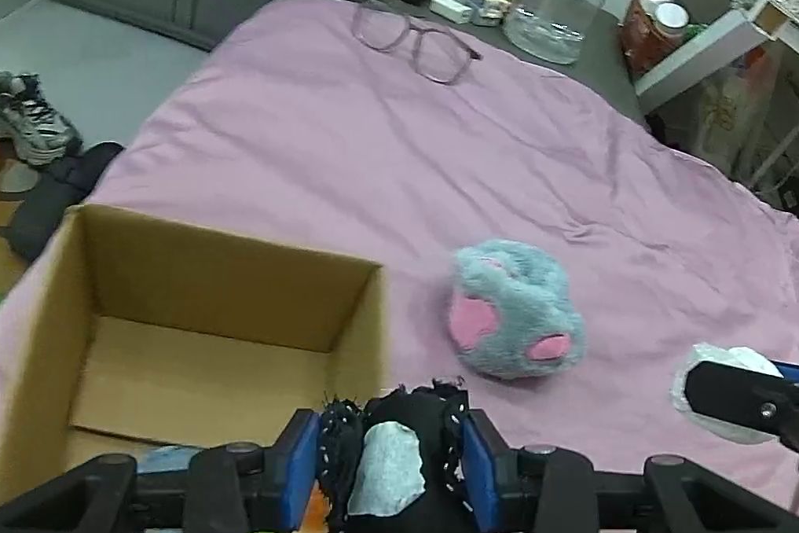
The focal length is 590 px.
> What width must the gripper clear to close on the grey-blue plush toy near (518, 324)? Answer in a sentence.
It's about 79 millimetres across.
> Need depth of the brown cardboard box near (169, 331) from the camera. Answer in a sentence.
It's 317 millimetres away.
